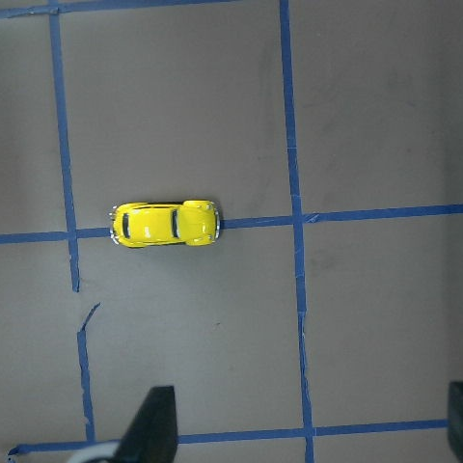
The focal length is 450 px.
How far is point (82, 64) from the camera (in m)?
0.472
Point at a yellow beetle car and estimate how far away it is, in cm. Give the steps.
Pixel: (191, 222)
Endpoints: (111, 225), (219, 222)
Size in the image = sqrt((219 - 111)**2 + (225 - 222)**2) = 108 px
Physical size ~ 11.5 cm
Depth = focal length * physical size / size in the image = 450 * 11.5 / 108 = 47.9 cm
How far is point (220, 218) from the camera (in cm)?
48.5
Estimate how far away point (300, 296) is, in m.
0.491
